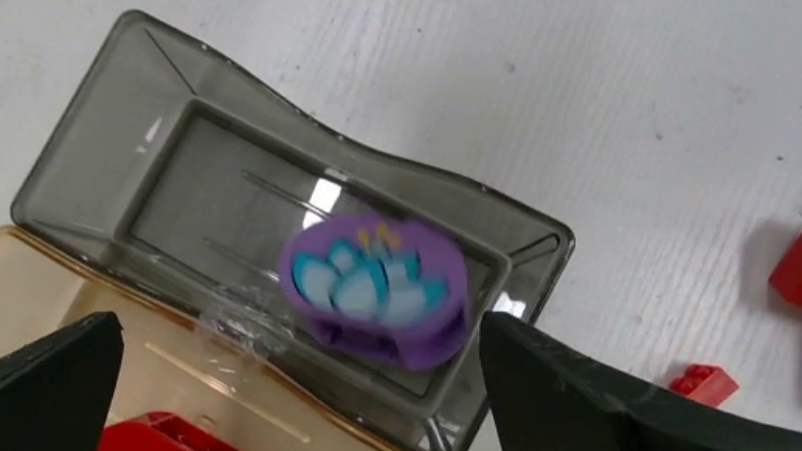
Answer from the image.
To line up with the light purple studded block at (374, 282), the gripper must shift right.
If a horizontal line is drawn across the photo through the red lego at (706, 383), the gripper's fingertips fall above it.
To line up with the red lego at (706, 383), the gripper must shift right.
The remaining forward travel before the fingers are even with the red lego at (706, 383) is 1.7 centimetres.
